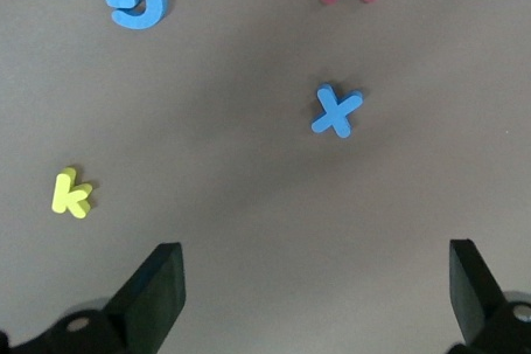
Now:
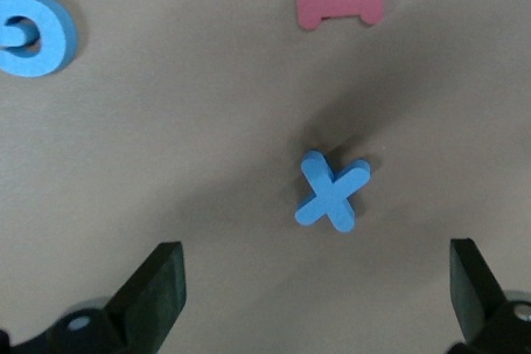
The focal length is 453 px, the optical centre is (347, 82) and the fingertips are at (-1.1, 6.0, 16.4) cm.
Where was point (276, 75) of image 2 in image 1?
[302, 32]
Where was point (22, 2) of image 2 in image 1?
out of view
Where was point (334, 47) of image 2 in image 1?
[343, 15]
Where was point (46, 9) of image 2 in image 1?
out of view
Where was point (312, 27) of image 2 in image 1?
[329, 2]
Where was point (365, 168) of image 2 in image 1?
[359, 96]
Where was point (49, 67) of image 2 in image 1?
[150, 22]
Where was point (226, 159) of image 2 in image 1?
[265, 87]
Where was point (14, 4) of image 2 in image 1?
out of view
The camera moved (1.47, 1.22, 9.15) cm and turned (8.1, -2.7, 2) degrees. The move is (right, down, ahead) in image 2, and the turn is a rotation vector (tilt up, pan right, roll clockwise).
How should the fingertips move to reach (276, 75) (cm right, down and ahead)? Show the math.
Match in image 1: (302, 32)
Lens distortion: small
Corrected for the turn = (302, 32) rotated by (-8.1, 2.7, -2) degrees = (323, 98)
Disparity in x = 323 - 276 = 47 px
Pixels from centre = 323 - 347 = -24 px
Depth = (focal length · move right - pixels from centre · move ahead) / disparity = (453 · 1.47 - (-24) · 9.15) / 47 = (665.91 - (-219.6)) / 47 = 885.51 / 47 = 18.8 cm
Right of the camera = (x - centre x) · depth / focal length = (276 - 347) · 18.8 / 453 = -2.9 cm
Down from the camera = (y - centre y) · depth / focal length = (75 - 82) · 18.8 / 453 = -0.3 cm
From the fingertips = (right, down, depth) - fingertips = (-2.9, -0.3, 18.8) - (-1.1, 6.0, 16.4) = (-1.8, -6.3, 2.4) cm
If I closed now, would that point be between the fingertips? no
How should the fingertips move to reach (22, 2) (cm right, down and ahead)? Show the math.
Match in image 1: out of view, so can't triangulate
Depth by eye ≈ 16.6 cm
Right of the camera ≈ -12.1 cm
Down from the camera ≈ -2.9 cm
From the fingertips = (right, down, depth) - fingertips = (-12.1, -2.9, 16.6) - (-1.1, 6.0, 16.4) = (-11.0, -8.9, 0.2) cm
If I closed now, would that point be between the fingertips? no
